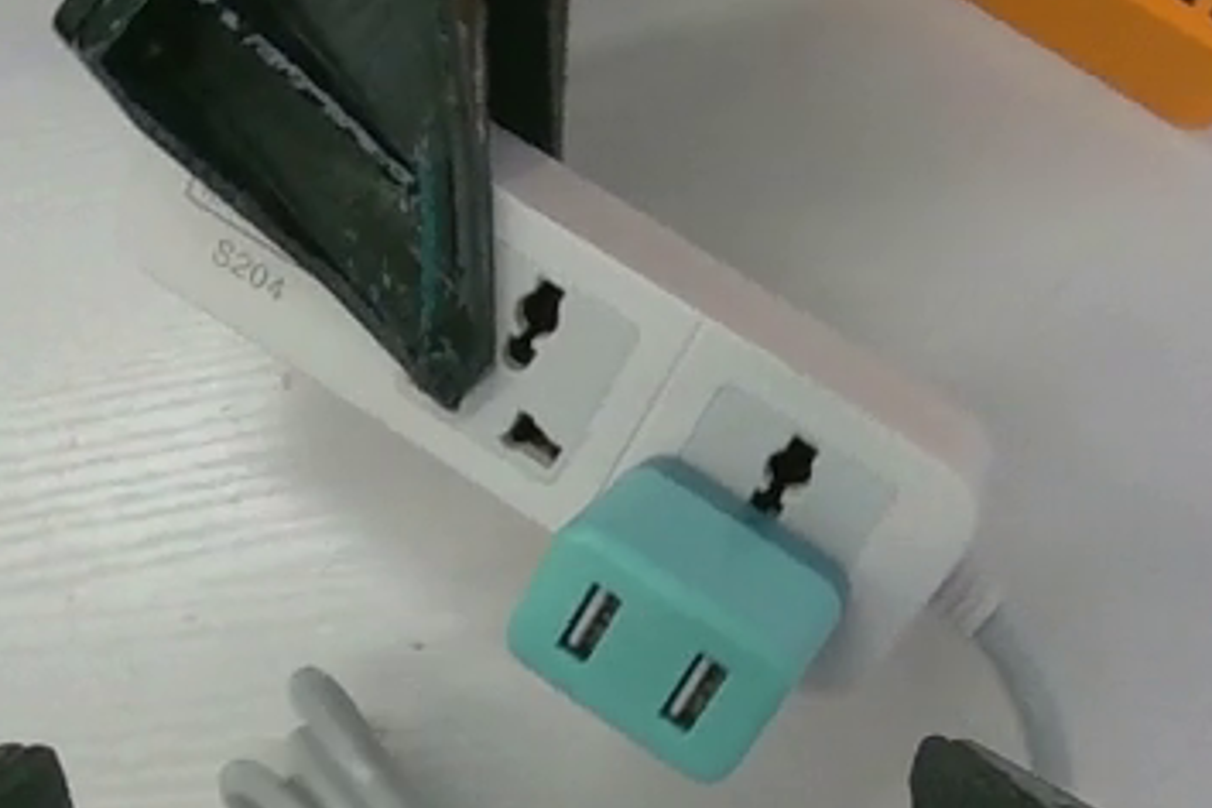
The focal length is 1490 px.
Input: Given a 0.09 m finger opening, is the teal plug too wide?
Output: no
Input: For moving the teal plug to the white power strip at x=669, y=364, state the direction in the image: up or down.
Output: up
